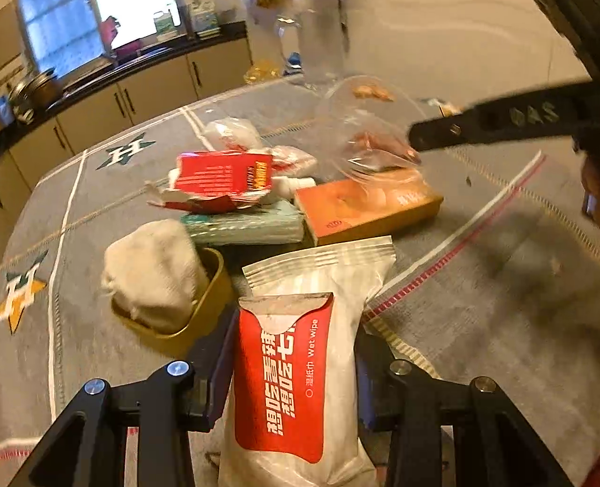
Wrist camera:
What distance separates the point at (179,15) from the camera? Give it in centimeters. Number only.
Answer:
132.1
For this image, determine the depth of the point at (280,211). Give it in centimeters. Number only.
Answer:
17.9
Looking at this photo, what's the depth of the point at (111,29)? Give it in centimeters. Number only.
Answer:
101.6
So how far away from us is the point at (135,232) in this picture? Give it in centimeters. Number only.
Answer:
13.9
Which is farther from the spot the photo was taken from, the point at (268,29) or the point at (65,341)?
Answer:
point at (268,29)
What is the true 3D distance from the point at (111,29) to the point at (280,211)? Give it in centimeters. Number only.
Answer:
177.9
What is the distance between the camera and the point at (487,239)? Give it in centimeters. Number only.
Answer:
18.7
